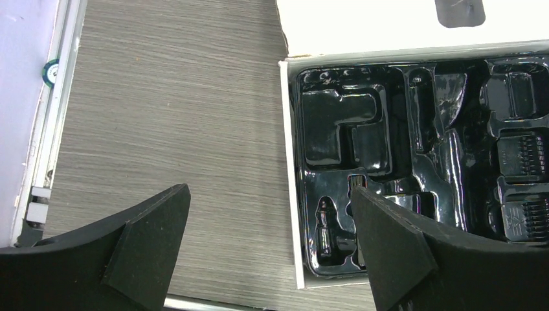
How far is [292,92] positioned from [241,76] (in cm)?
8.5

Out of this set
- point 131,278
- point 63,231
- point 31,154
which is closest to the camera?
point 131,278

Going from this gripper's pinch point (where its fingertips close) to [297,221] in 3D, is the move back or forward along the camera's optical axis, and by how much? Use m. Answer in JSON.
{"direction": "forward", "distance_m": 0.096}

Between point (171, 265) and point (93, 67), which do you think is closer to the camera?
point (171, 265)

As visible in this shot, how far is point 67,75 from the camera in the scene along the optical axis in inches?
12.63

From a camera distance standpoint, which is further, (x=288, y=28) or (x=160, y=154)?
(x=160, y=154)

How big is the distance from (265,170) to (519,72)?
268 mm

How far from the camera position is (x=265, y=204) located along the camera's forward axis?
1.007 ft

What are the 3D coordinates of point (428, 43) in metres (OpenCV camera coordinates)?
(0.141, -0.103, 0.254)

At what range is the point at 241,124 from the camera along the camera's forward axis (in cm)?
31.1

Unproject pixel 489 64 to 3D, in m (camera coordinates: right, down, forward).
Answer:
(0.203, -0.087, 0.261)

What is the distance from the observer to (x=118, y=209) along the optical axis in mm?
308

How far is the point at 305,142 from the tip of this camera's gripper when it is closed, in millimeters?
136

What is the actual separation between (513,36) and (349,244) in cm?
24.3

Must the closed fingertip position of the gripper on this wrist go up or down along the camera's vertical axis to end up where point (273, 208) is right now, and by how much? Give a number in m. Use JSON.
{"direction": "down", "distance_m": 0.039}

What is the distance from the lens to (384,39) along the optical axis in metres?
0.254

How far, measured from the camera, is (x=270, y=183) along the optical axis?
308 millimetres

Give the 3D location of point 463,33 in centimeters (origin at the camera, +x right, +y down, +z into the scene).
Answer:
(17.4, -11.3, 25.5)

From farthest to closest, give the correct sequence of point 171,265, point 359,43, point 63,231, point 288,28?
1. point 63,231
2. point 359,43
3. point 288,28
4. point 171,265

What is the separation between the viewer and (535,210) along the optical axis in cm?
25.6

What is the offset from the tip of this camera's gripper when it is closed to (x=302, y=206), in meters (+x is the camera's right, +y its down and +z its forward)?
(0.027, 0.026, 0.100)

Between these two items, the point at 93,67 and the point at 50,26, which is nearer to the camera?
the point at 93,67

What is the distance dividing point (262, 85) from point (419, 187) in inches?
7.52

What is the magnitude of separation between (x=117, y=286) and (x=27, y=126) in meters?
0.387

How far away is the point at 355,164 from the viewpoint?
0.274 m

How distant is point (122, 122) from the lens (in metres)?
0.313

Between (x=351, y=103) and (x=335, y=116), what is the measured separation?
21 millimetres
